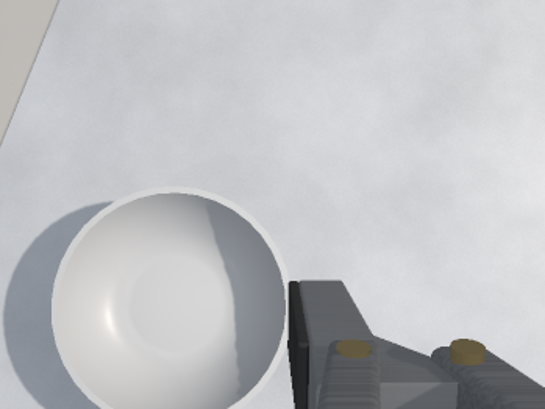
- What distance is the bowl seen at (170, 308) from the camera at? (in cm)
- ~36.6 cm
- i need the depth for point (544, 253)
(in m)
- ~0.378 m
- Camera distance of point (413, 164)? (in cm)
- ~38.0 cm
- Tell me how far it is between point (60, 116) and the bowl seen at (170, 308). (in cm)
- ~11.0 cm
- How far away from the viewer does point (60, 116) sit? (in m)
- ~0.377 m
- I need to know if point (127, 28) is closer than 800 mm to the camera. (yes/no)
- yes
